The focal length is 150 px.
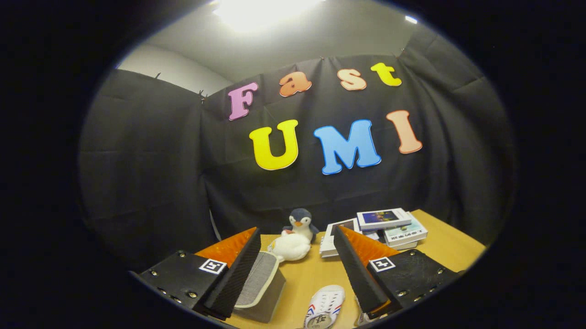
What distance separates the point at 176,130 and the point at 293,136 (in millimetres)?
895

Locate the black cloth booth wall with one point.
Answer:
(150, 183)

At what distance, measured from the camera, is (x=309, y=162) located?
899 millimetres

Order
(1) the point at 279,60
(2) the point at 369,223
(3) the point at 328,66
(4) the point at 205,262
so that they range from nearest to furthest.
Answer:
1. (4) the point at 205,262
2. (2) the point at 369,223
3. (3) the point at 328,66
4. (1) the point at 279,60

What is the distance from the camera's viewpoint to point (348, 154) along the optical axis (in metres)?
0.842

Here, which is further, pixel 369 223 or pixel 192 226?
pixel 192 226

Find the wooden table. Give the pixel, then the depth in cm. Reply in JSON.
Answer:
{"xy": [311, 279], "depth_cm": 38.8}

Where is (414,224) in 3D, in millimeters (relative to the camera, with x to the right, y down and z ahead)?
(493, 263, 450)

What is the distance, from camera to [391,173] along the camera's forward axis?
774mm

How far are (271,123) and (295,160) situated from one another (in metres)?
0.339

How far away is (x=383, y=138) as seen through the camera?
30.76 inches

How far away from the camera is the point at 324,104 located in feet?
2.858

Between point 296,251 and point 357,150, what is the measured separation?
0.694 metres

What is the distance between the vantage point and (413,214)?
0.633 metres

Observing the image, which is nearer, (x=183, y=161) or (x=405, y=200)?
(x=405, y=200)

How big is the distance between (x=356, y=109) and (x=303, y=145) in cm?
43.7

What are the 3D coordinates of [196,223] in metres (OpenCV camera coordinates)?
(-0.736, 0.449, 0.855)

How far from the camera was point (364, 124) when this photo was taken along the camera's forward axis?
0.810 m

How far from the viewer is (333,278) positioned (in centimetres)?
36.7
